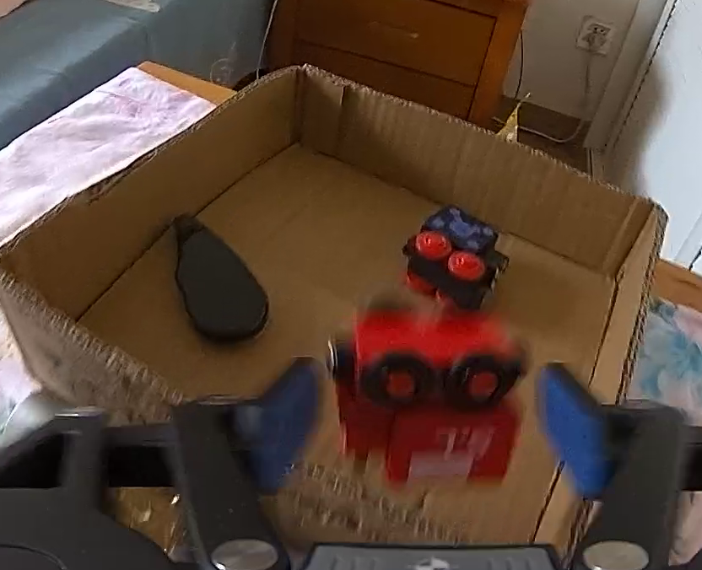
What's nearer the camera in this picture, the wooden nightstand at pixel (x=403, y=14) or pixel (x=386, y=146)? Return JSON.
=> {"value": "pixel (x=386, y=146)"}
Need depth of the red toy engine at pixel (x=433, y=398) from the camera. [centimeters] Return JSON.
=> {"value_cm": 12.2}
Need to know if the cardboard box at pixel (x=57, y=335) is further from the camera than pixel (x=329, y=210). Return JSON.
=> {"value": false}
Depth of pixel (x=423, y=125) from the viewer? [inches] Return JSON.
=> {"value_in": 14.9}
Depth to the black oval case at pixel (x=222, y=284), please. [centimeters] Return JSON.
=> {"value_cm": 31.0}
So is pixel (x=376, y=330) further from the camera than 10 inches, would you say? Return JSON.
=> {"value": false}
